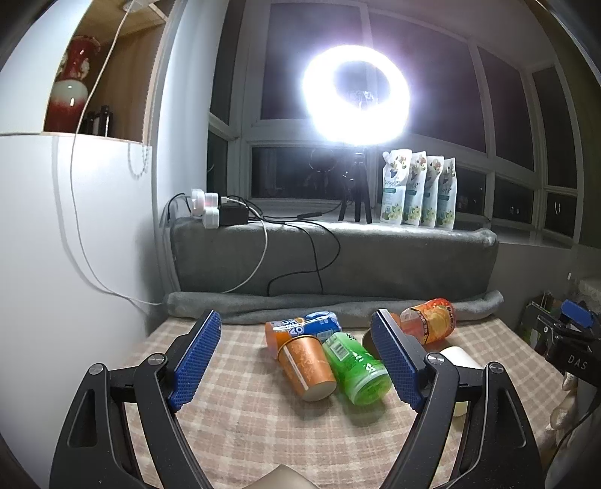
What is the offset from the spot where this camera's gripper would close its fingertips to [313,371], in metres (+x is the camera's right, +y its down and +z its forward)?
(0.023, 0.124, 0.143)

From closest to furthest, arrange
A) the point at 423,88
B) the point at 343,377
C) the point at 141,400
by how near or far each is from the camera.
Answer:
the point at 141,400
the point at 343,377
the point at 423,88

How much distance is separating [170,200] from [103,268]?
0.864ft

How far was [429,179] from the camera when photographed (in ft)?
1.954

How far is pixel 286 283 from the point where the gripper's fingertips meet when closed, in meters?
0.367

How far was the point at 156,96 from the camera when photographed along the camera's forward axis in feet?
1.253

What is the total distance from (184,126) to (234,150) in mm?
574

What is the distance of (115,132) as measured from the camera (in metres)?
0.357

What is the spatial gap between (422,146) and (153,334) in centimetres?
146.7

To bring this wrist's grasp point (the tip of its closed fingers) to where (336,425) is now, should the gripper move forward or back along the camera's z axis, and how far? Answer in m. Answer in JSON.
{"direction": "forward", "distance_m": 0.101}

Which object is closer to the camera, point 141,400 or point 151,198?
point 141,400

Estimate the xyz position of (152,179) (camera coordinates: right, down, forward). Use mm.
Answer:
(-339, -166, 452)

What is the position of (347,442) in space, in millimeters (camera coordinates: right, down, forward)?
(62, 233, 204)

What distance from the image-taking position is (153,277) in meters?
0.480

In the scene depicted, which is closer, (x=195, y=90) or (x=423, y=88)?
(x=195, y=90)

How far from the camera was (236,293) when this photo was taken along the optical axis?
500 mm

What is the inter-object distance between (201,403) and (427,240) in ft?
1.731

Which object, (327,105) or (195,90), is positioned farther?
(195,90)

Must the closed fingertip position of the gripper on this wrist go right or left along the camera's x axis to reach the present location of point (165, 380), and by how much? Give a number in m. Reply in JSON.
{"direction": "left", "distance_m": 0.048}

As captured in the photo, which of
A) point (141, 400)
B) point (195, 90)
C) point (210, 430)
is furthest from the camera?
point (195, 90)

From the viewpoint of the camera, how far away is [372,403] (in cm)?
26.5

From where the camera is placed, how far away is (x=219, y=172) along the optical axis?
1.081 metres

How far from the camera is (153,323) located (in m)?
0.466

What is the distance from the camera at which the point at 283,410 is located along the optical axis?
0.258m

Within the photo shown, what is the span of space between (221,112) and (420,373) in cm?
121.5

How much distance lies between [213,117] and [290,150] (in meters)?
0.515

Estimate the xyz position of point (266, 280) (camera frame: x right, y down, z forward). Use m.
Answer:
(-0.064, 0.065, 0.497)
